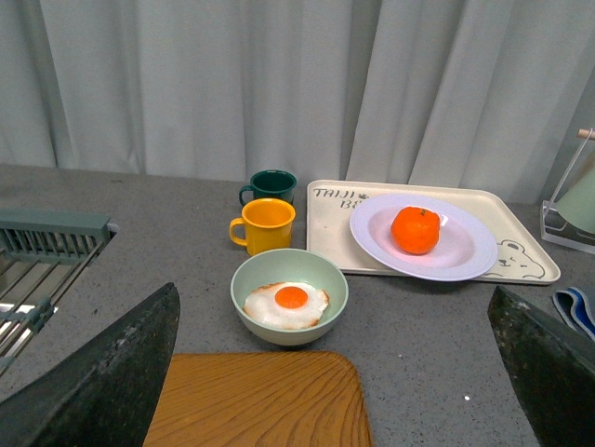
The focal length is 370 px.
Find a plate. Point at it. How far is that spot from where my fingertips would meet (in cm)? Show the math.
Where the fingertips would meet: pixel (334, 296), depth ≈ 10.2 cm
Plate: pixel (463, 253), depth ≈ 58.1 cm
Forward = object depth - fingertip depth = 58.1 - 10.2 = 47.9 cm
Right of the fingertips ≈ 25.2 cm
Down from the fingertips ≈ 2.1 cm
Distance = sqrt(forward^2 + right^2 + down^2) = sqrt(47.9^2 + 25.2^2 + 2.1^2) = 54.2 cm
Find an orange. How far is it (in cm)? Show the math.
Position in the image: (416, 225)
Opposite edges: (392, 222), (438, 237)
Span in pixels = sqrt((438 - 392)^2 + (237 - 222)^2) = 48 px
Actual span ≈ 7.1 cm
Depth = focal length * actual span / span in pixels = 370 * 7.1 / 48 = 54.7 cm
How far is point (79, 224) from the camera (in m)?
0.595
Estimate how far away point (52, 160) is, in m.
0.769
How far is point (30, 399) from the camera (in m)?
0.061
